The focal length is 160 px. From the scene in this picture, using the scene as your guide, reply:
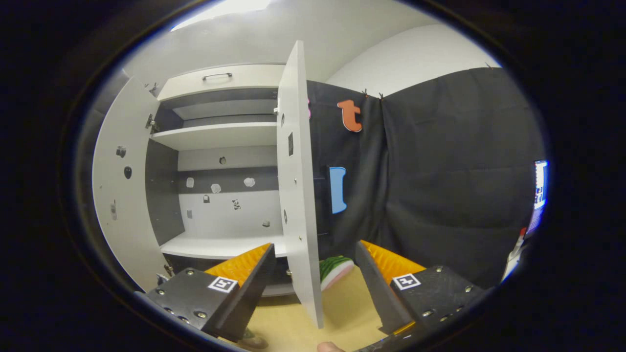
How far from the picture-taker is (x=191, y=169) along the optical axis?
54.2cm

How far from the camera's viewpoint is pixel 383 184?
0.954m

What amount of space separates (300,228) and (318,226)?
67.7cm

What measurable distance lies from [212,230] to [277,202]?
34.7 centimetres

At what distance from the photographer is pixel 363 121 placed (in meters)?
0.970

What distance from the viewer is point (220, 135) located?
44.9 cm

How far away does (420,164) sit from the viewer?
2.500 feet

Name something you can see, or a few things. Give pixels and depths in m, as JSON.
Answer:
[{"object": "black cloth wall", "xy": [440, 171], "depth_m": 0.644}]

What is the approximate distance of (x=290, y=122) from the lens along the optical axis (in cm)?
24.7

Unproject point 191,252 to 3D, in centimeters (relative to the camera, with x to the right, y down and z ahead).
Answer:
(-45.5, 30.7, 38.8)

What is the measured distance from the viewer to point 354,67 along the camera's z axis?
1.369m

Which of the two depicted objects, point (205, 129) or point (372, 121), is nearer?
point (205, 129)

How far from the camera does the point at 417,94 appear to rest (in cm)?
72.1

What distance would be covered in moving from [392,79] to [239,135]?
4.279 ft

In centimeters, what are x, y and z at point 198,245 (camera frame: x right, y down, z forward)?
(-47.8, 30.8, 46.4)

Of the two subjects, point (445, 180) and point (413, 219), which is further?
point (413, 219)

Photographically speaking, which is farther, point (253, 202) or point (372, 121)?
point (372, 121)

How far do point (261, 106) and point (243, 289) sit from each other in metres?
0.664
